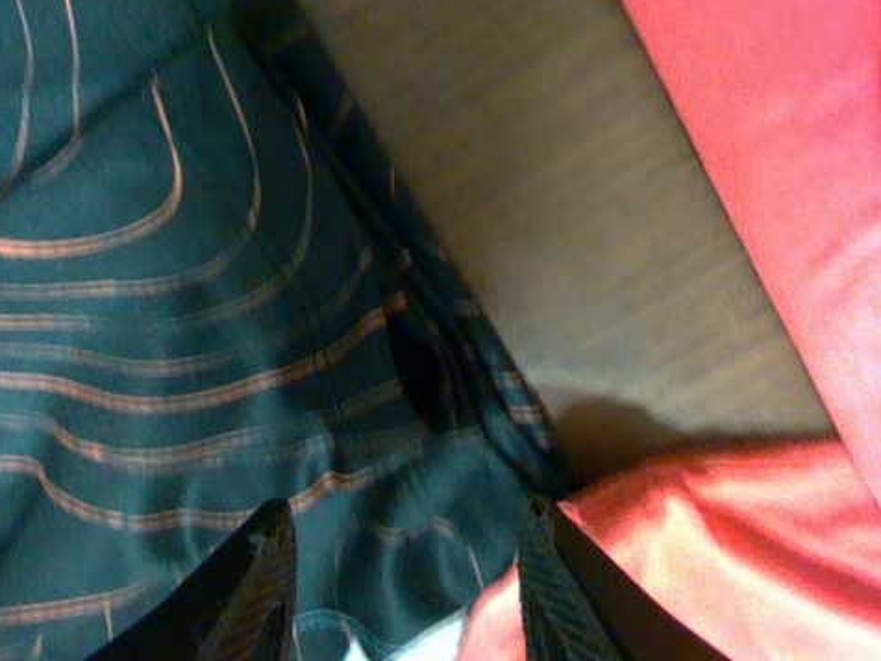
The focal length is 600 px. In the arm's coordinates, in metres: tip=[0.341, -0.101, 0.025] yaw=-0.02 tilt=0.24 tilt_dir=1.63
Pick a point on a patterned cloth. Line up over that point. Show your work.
Patterned cloth: at (156, 334)
Where the gripper would land: (406, 455)
Error right in the image ≈ -0.053 m
Error up in the image ≈ 0.026 m
Image right, in the arm's axes = (cos(yaw), sin(yaw)) = (cos(-0.02), sin(-0.02)) = (1.000, -0.020)
Image up, in the arm's axes = (-sin(yaw), cos(yaw)) = (0.020, 1.000)
Move = error right * image right + error up * image up = -0.053 * (1.000, -0.020) + 0.026 * (0.020, 1.000) = (-0.052, 0.027) m
Goal = tip + move = (0.341, -0.101) + (-0.052, 0.027) = (0.289, -0.074) m
Distance to move = sqrt((-0.052)^2 + 0.027^2) = 0.059 m
Lined up to begin with (within 0.02 m)? 0.059 >= 0.02, so no
